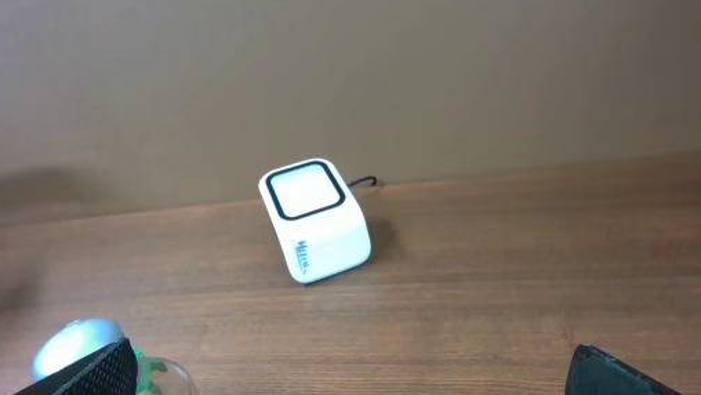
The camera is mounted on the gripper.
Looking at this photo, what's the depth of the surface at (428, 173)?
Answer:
62.2 cm
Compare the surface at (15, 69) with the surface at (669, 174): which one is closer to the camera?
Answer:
the surface at (669, 174)
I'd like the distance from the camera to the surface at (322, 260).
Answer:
45.1 cm
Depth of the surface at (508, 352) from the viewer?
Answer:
32.5 cm
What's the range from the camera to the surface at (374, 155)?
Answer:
62.3 cm
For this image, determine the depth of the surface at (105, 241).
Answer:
65.7 cm
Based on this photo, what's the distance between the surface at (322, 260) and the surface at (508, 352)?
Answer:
19.8 cm
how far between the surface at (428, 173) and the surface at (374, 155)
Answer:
7.9 cm
